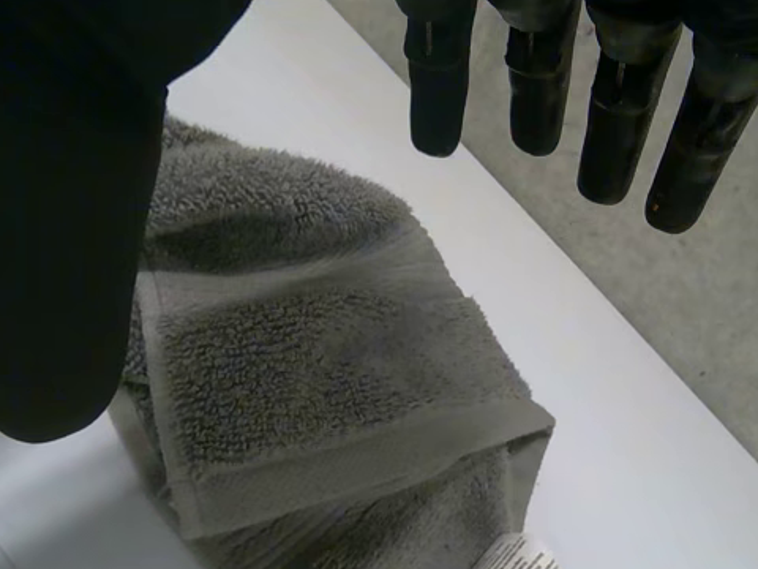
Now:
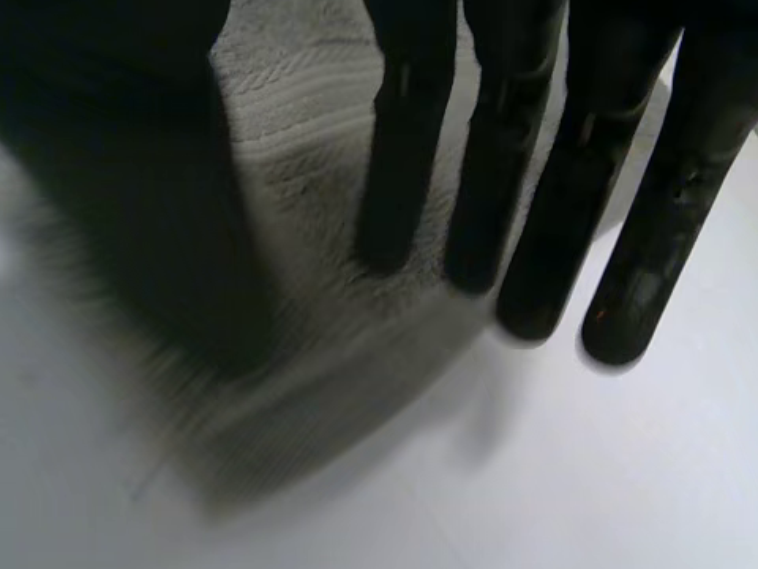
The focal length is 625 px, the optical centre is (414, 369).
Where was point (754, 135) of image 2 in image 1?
[623, 321]
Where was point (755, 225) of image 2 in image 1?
[624, 421]
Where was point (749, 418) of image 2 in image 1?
out of view
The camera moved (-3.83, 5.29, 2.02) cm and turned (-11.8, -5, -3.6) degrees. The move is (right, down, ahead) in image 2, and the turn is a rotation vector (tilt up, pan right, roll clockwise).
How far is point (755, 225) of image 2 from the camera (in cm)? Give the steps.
Same point in image 1: (624, 421)
Lens distortion: small
Corrected for the turn = (624, 421) rotated by (11.8, 5, 3.6) degrees = (688, 307)
Disparity in y = 307 - 225 = 82 px
Pixels from centre = 307 - 369 = -62 px
Depth = (focal length · move down - pixels from centre · move ahead) / disparity = (625 · 5.29 - (-62) · 2.02) / 82 = (3306.25 - (-125.24)) / 82 = 3431.49 / 82 = 41.8 cm
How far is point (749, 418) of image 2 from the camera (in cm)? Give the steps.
Same point in image 1: out of view, so can't triangulate
Depth ≈ 27.3 cm
